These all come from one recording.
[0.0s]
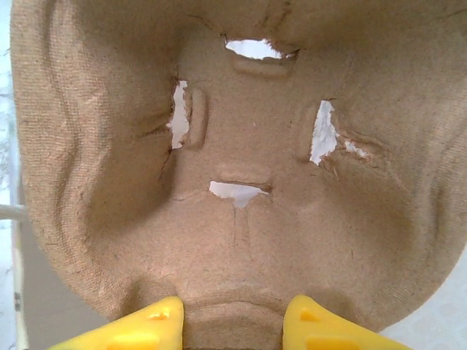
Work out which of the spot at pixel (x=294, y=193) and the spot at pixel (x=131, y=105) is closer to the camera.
The spot at pixel (x=131, y=105).
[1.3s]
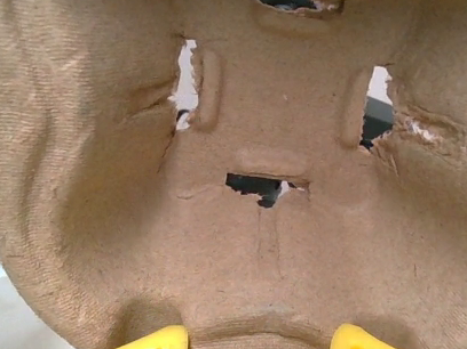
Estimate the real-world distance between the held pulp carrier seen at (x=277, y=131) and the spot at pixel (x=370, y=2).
About 3.6 cm.
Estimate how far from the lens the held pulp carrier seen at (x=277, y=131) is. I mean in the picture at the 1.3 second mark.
About 11.1 cm.
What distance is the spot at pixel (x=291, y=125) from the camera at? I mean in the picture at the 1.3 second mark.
About 11.1 cm.
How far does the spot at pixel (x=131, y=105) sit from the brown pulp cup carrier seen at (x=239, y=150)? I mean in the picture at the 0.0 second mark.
About 4.1 cm.
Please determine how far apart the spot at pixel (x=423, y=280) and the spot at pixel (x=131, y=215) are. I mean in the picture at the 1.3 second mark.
About 6.5 cm.
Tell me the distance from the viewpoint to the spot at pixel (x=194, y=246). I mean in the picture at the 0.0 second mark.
About 10.0 cm.
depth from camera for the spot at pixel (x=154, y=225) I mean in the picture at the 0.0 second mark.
About 10.2 cm.
